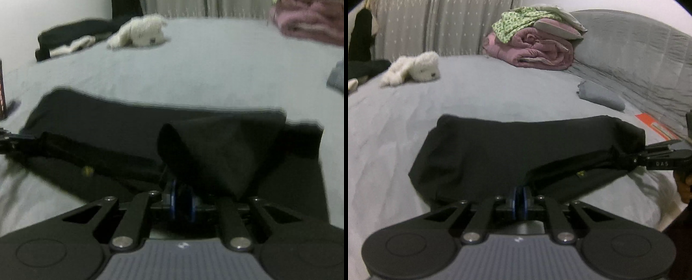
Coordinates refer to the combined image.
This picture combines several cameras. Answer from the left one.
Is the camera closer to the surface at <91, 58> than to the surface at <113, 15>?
Yes.
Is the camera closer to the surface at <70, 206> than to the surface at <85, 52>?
Yes.
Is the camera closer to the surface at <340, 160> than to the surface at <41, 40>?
Yes.
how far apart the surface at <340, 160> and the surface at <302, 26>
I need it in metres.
~0.778 metres.
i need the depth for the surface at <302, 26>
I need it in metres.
~0.624 metres.
